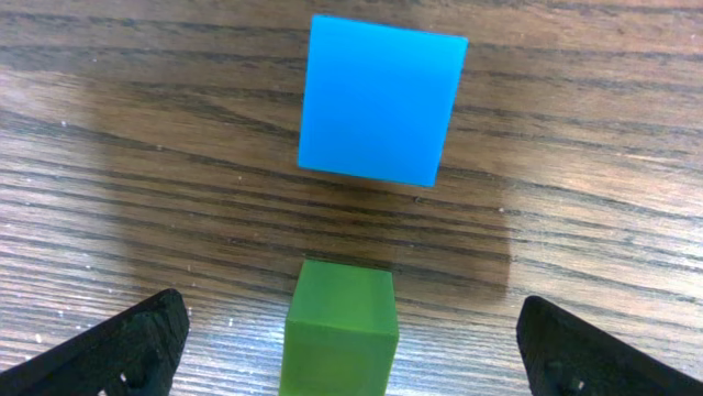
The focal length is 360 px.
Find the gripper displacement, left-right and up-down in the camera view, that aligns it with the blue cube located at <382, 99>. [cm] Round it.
right: 1cm, up: 6cm
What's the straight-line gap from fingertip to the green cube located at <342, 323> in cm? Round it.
2cm
